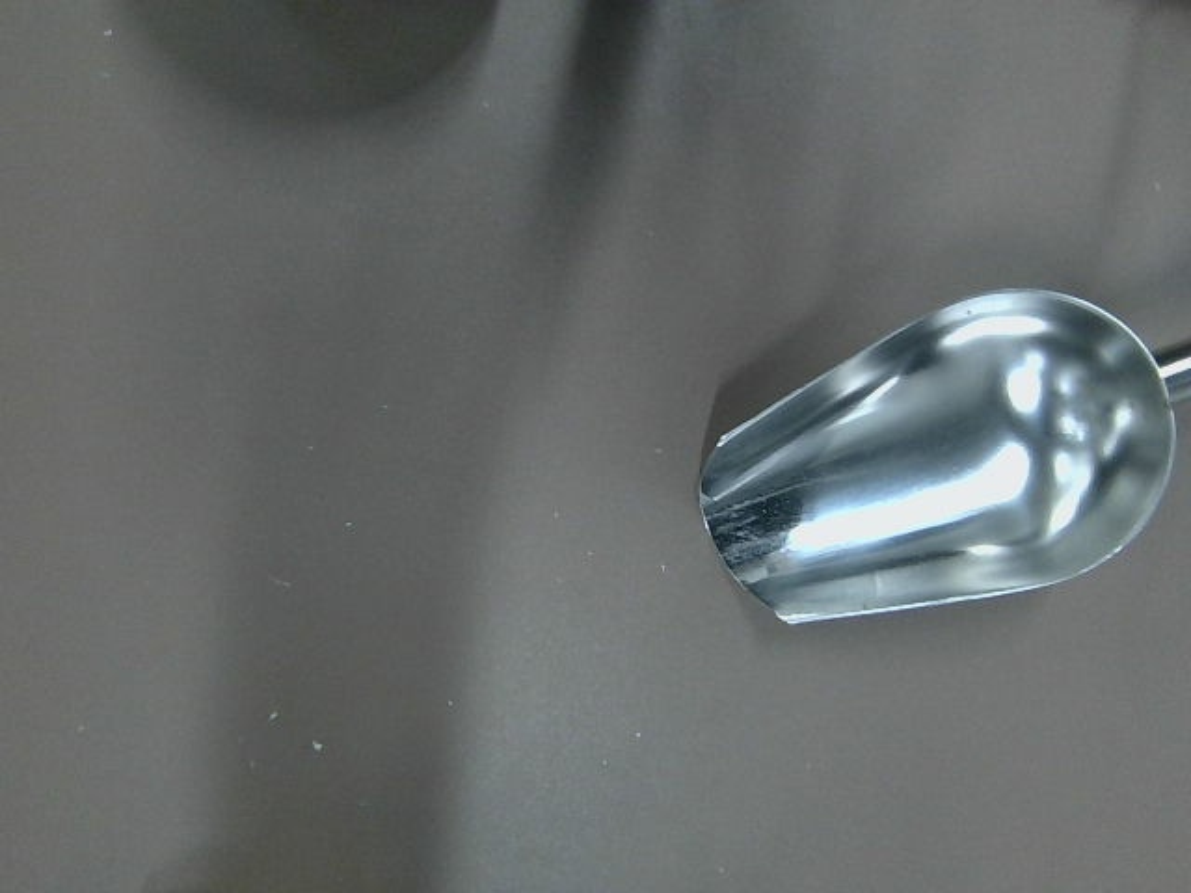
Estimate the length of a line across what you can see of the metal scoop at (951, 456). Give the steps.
Physical size ≈ 9.9 cm
Edge pixels: (922, 319), (982, 596)
Apparent size = √((982 - 922)² + (596 - 319)²) = 283 px
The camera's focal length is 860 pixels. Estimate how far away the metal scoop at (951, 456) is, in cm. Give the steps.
Depth = focal length · physical size / apparent size = 860 · 9.9 / 283 = 30.1 cm
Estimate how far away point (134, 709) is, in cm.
31.3
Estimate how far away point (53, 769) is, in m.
0.314
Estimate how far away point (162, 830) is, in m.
0.317
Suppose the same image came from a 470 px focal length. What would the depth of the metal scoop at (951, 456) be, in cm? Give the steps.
Depth = focal length · physical size / apparent size = 470 · 9.9 / 283 = 16.4 cm
